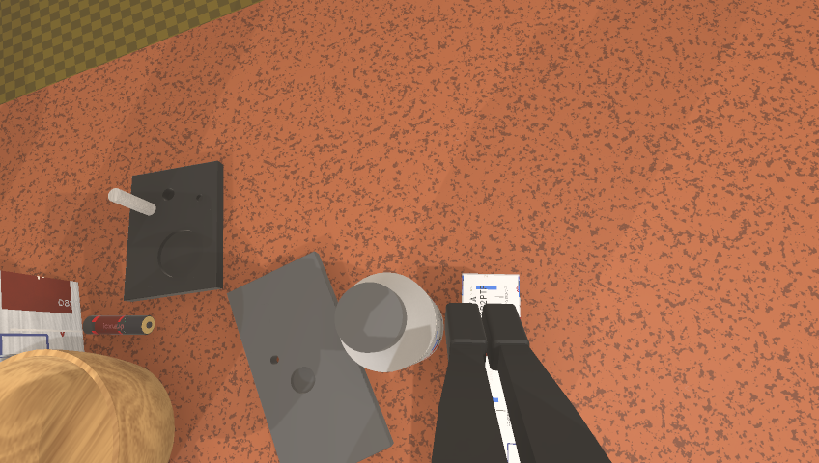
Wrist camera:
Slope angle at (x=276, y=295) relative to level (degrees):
0
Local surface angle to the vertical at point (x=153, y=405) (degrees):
11
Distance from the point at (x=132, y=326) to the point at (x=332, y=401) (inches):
6
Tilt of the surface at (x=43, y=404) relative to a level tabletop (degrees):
76
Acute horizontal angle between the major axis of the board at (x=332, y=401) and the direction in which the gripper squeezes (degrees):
64
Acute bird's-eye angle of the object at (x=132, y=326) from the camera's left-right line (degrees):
0
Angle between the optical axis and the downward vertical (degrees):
17
